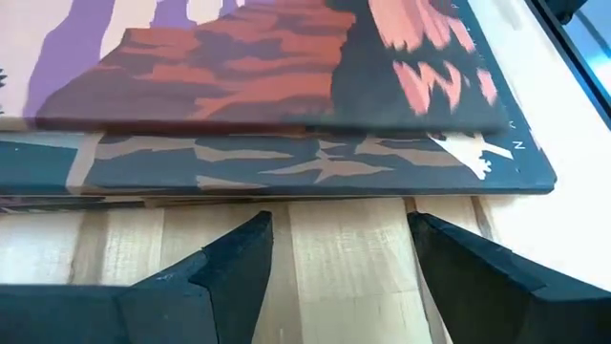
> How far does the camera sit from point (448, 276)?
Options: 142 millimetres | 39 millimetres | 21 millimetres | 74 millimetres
74 millimetres
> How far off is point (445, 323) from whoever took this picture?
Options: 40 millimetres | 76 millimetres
76 millimetres
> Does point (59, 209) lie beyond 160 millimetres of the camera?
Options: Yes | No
No
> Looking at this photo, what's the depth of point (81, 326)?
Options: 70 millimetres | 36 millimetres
36 millimetres
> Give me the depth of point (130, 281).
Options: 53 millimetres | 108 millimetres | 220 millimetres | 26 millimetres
108 millimetres
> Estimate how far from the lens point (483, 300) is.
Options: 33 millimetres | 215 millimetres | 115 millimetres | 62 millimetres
62 millimetres
